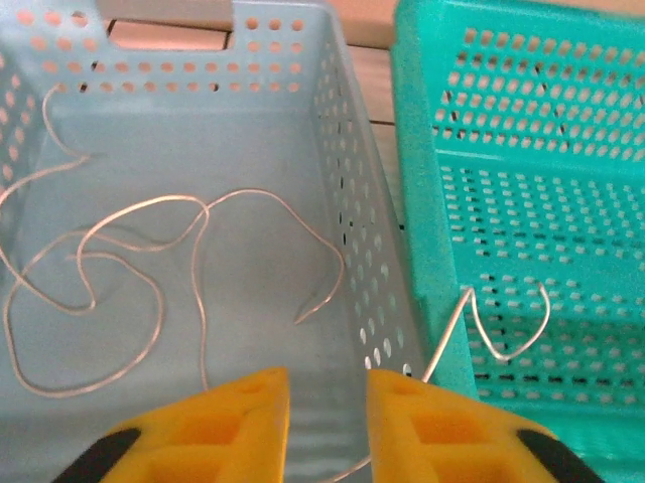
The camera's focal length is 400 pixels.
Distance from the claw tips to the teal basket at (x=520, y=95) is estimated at 10 inches.
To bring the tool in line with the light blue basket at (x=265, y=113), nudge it left.
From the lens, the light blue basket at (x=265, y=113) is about 12 inches away.
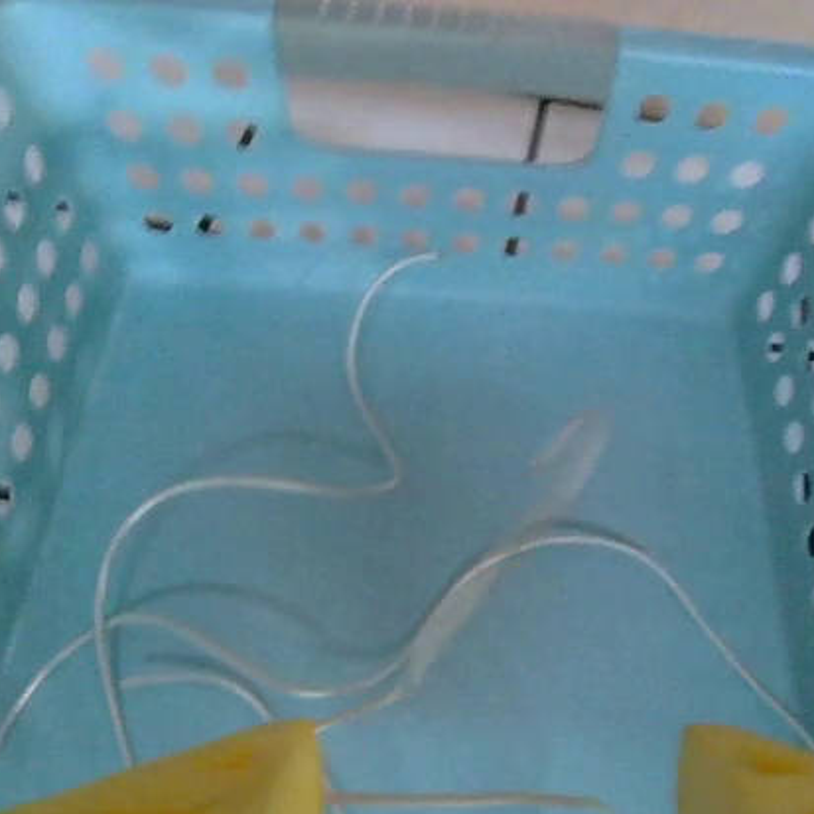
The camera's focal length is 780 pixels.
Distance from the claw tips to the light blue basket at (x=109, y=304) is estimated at 7 inches.
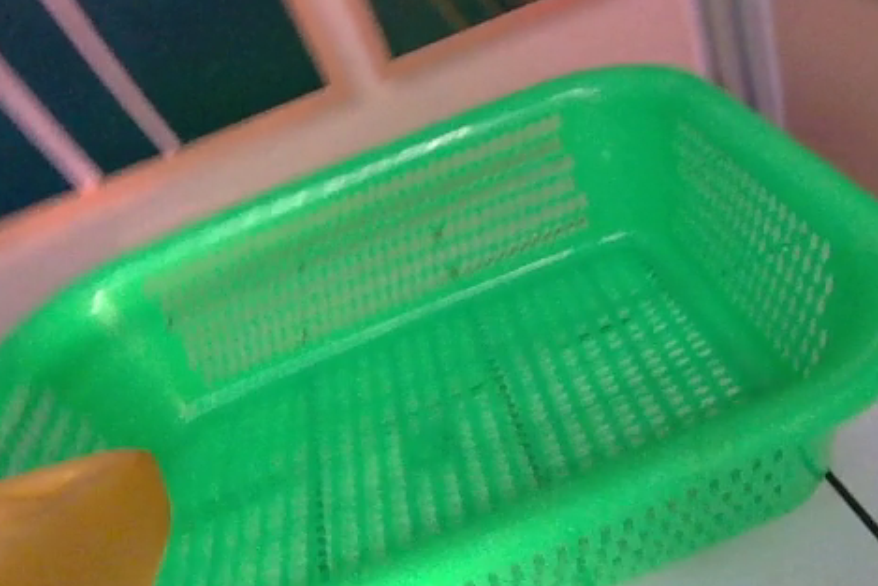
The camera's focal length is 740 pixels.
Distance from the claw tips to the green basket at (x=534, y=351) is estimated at 11 inches.
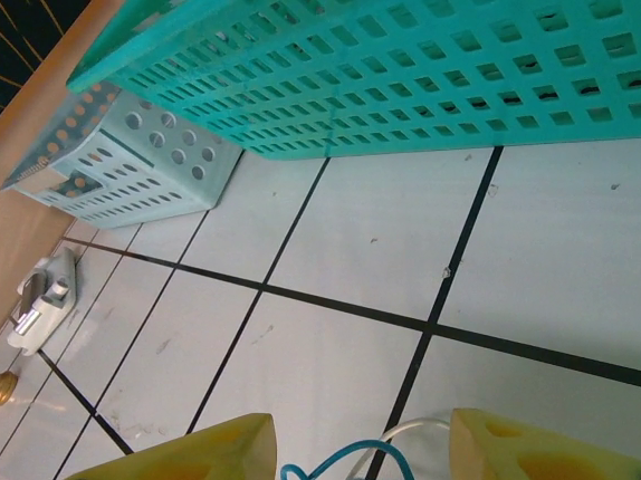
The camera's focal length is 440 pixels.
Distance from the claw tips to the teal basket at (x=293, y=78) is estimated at 5 inches.
